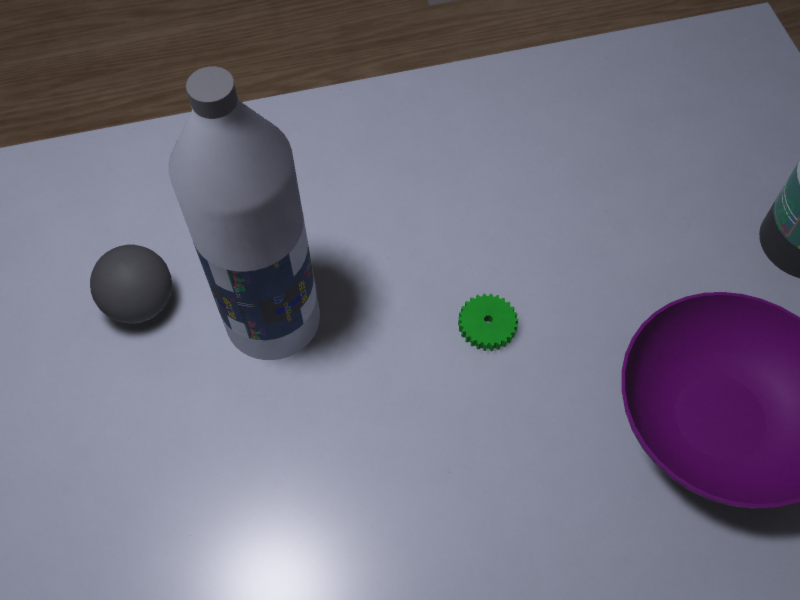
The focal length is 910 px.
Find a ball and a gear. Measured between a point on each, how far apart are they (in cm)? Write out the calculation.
Ball: at (130, 284), depth ≈ 79.0 cm
Gear: at (483, 329), depth ≈ 82.7 cm
Gap across the image ≈ 31.2 cm
Depth gap = 82.7 − 79.0 = 3.7 cm
Distance = √(gap across the image² + depth gap²) = √(31.2² + 3.7²) = 31.4 cm
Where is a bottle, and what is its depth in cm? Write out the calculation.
Location: (245, 219)
Opposite edges: (190, 232), (298, 192)
Span in pixels = √((298 − 190)² + (232 − 192)²) = 115 px
Real span ≈ 8.4 cm
Depth = focal length × real span / span in pixels = 910 × 8.4 / 115 = 66.5 cm
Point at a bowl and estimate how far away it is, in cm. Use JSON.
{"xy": [719, 397], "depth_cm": 80.0}
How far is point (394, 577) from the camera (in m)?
0.730
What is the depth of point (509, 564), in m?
0.734
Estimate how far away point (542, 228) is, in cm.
89.4
